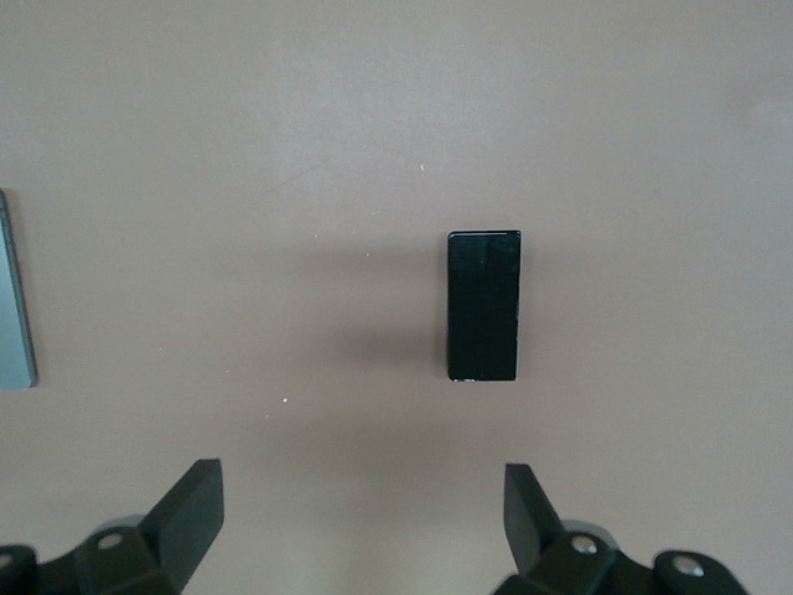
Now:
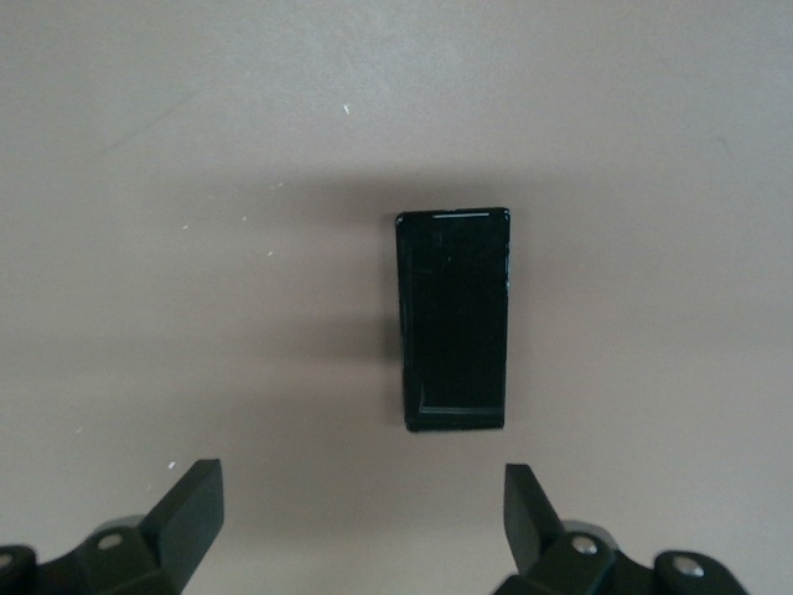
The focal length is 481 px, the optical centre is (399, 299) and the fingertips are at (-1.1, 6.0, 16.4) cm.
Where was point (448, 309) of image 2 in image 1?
[479, 295]
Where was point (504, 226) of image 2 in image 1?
[517, 241]
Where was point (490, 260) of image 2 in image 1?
[507, 264]
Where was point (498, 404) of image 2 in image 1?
[512, 363]
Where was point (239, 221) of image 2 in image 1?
[350, 235]
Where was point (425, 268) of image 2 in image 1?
[464, 267]
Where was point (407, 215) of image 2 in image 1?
[455, 233]
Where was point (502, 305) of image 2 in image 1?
[515, 293]
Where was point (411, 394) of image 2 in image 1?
[452, 355]
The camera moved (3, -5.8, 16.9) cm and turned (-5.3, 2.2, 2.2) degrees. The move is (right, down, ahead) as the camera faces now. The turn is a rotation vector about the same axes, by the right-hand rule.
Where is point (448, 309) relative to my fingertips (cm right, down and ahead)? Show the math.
In image 1: (479, 295)
Lens distortion: small
Without the rotation = (479, 295) rotated by (5.3, -2.2, -2.2) degrees = (459, 248)
Shift in y = 248 - 309 = -61 px
Pixels from centre = 248 - 299 = -51 px
Depth = (focal length * move down - pixels from centre * move ahead) / shift = (481 * (-5.8) - (-51) * 16.9) / (-61) = (-2789.8 - (-861.9)) / (-61) = -1927.9 / (-61) = 31.6 cm
Right of the camera = (x - centre x) * depth / focal length = (448 - 399) * 31.6 / 481 = 3.2 cm
Down from the camera = (y - centre y) * depth / focal length = (309 - 299) * 31.6 / 481 = 0.7 cm
From the fingertips = (right, down, depth) - fingertips = (3.2, 0.7, 31.6) - (-1.1, 6.0, 16.4) = (4.3, -5.3, 15.2) cm
Would the fingertips close on that exact spot? no
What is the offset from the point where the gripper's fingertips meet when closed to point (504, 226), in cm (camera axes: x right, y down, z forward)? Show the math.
In image 1: (517, 241)
Lens distortion: small
Without the rotation = (517, 241) rotated by (5.3, -2.2, -2.2) degrees = (496, 192)
Shift in y = 192 - 226 = -34 px
Pixels from centre = 192 - 299 = -107 px
Depth = (focal length * move down - pixels from centre * move ahead) / shift = (481 * (-5.8) - (-107) * 16.9) / (-34) = (-2789.8 - (-1808.3)) / (-34) = -981.5 / (-34) = 28.9 cm
Right of the camera = (x - centre x) * depth / focal length = (504 - 399) * 28.9 / 481 = 6.3 cm
Down from the camera = (y - centre y) * depth / focal length = (226 - 299) * 28.9 / 481 = -4.4 cm
From the fingertips = (right, down, depth) - fingertips = (6.3, -4.4, 28.9) - (-1.1, 6.0, 16.4) = (7.4, -10.4, 12.5) cm
Would the fingertips close on that exact spot? no
